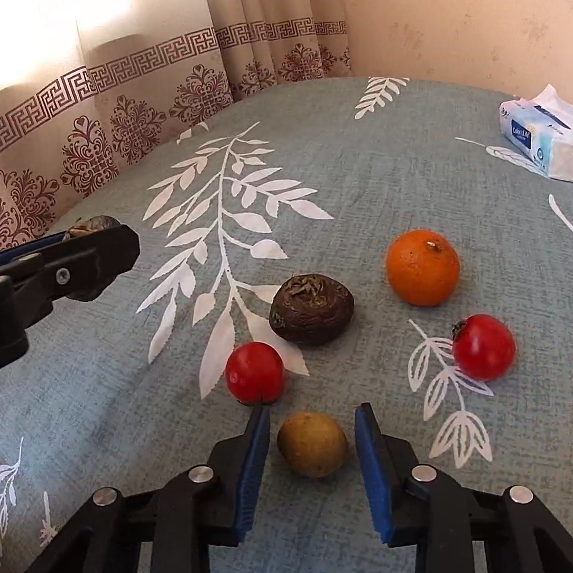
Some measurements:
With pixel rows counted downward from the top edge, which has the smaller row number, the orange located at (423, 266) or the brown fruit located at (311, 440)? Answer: the orange
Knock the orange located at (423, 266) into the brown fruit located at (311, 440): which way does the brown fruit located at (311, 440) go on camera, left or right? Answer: left
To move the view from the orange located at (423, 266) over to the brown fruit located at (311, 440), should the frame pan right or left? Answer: left
